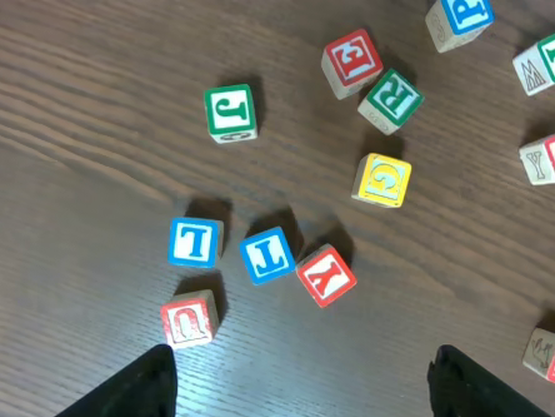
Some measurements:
> If the image is covered over from the top downward, is the block @ (351,64) hidden before the yellow cube @ (385,173)?
Yes.
> Would pushing the yellow cube @ (385,173) toward the gripper mean moving it leftward in the camera's view?
Yes.
